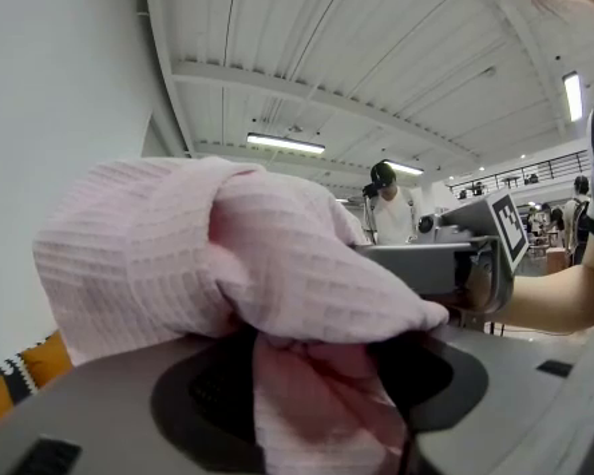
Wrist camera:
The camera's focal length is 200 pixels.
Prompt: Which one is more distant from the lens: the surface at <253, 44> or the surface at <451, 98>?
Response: The surface at <451, 98>

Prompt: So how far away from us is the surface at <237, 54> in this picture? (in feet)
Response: 5.0ft

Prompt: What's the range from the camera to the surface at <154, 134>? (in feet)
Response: 7.8ft

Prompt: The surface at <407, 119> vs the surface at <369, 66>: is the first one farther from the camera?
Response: Yes

